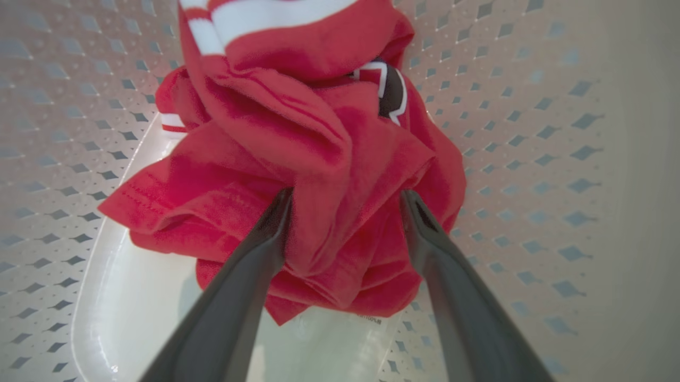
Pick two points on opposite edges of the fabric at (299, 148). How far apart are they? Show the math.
Real size ≈ 17.8 cm
Opposite edges: (157, 93), (458, 210)
Size in pixels = √((458 − 157)² + (210 − 93)²) = 323 px
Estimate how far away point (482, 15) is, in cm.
11.6
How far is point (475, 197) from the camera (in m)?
0.161
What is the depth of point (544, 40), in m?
0.107
